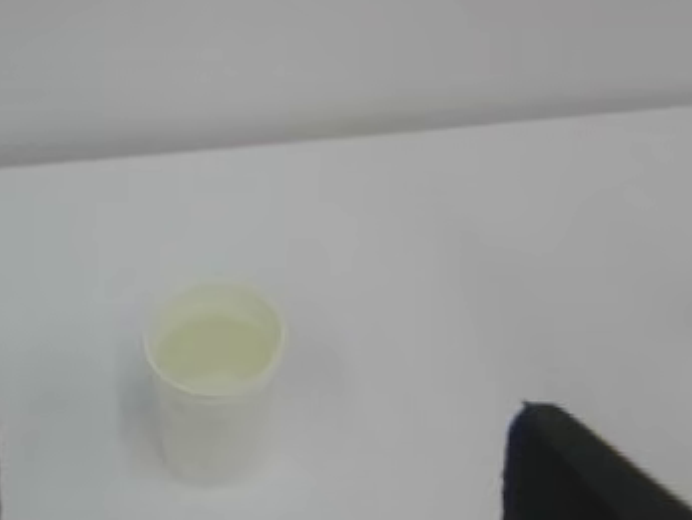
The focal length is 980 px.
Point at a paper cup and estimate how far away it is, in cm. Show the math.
Pixel: (217, 338)
Endpoints: (214, 284), (214, 482)
Size in pixels = 482 − 284 = 198 px
Real size ≈ 9.7 cm
Depth = focal length × real size / size in pixels = 980 × 9.7 / 198 = 48.0 cm
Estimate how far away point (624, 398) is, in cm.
54.1
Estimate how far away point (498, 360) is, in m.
0.565
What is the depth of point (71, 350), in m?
0.569
